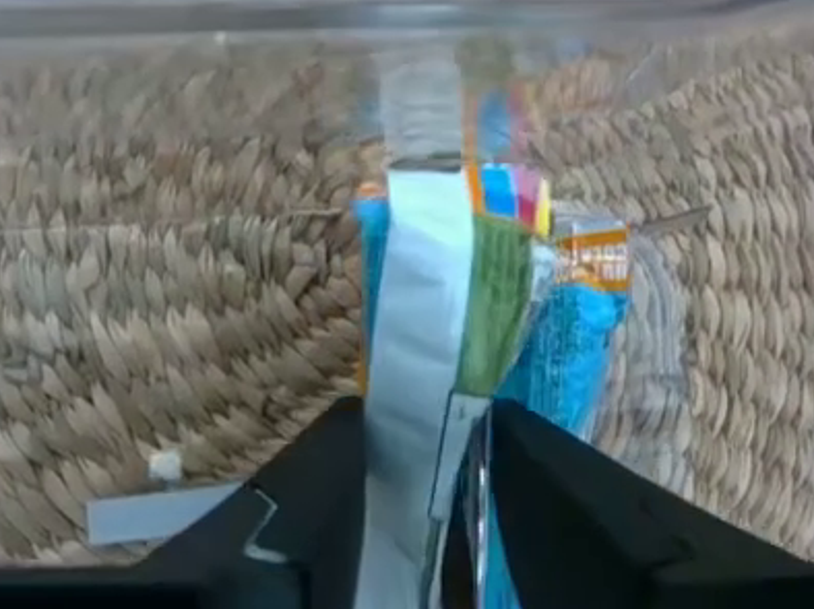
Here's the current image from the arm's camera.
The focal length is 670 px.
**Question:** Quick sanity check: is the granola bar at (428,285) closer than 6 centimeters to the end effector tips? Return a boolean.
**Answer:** True

